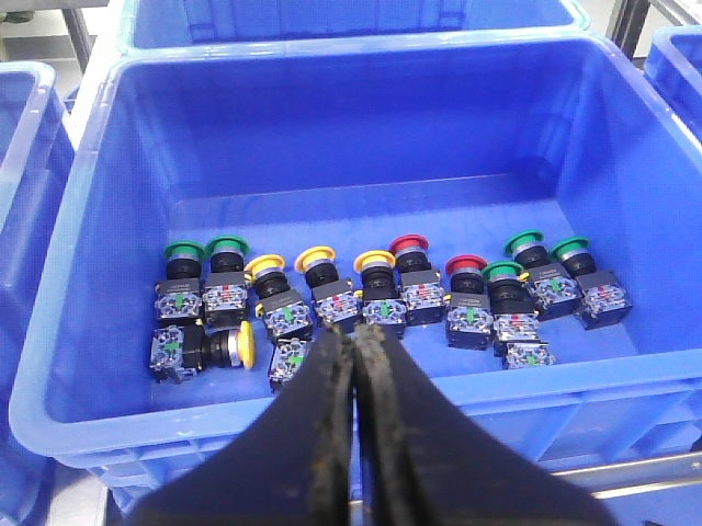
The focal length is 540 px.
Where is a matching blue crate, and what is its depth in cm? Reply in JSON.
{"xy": [169, 22], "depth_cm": 60.7}
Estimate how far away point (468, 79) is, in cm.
48.9
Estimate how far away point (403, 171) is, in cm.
56.6
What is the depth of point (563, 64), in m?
0.489
